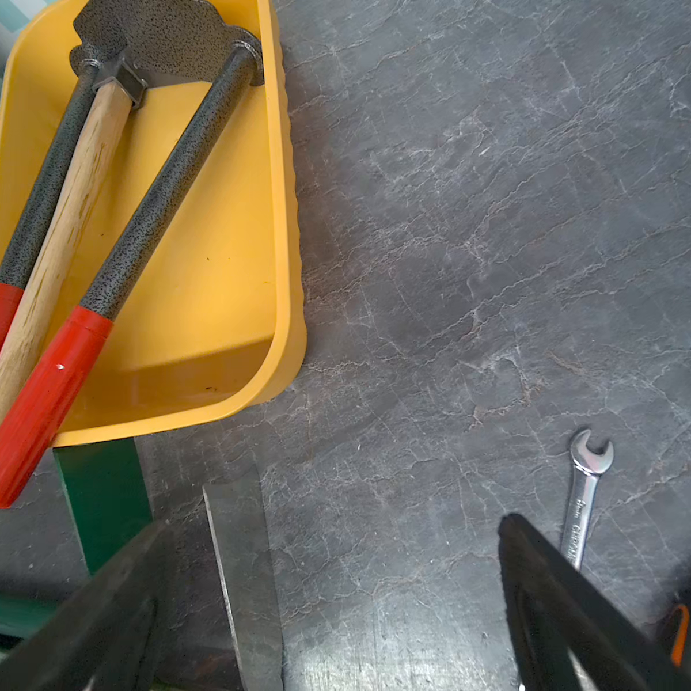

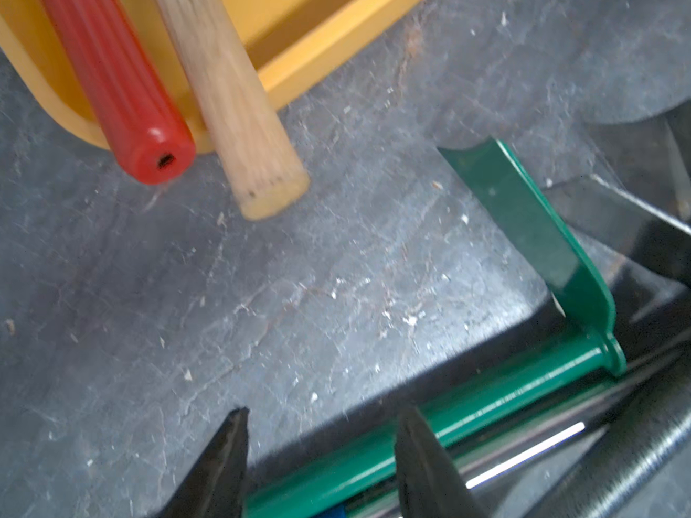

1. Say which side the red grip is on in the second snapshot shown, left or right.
Left.
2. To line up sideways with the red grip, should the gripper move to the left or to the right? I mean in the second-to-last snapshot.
Left.
